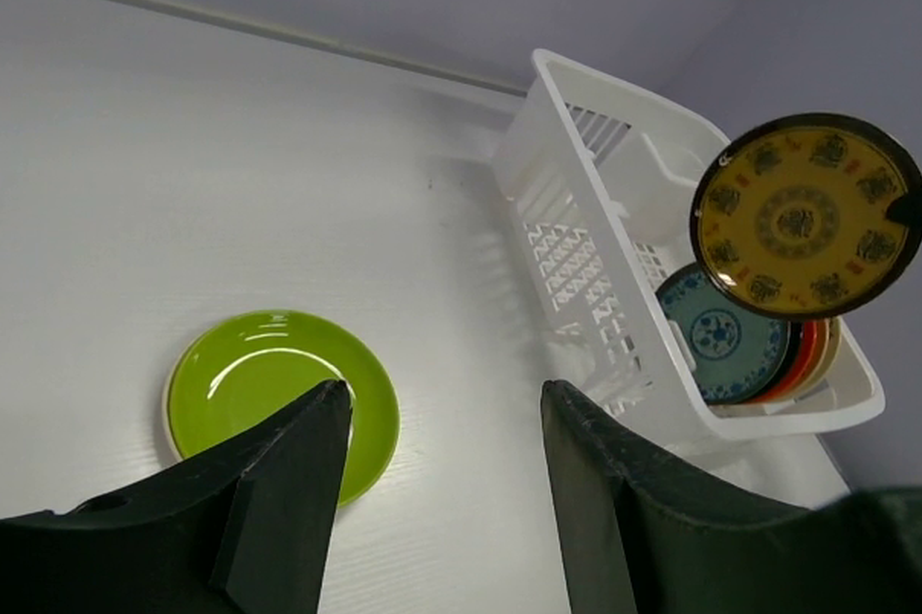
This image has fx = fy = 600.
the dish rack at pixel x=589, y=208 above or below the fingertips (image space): above
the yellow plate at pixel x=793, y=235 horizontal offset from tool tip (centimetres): 25.1 right
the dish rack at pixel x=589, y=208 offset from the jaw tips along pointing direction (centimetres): 31.5
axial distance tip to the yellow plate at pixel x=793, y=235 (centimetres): 24.9
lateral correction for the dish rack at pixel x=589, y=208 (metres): 0.112 right
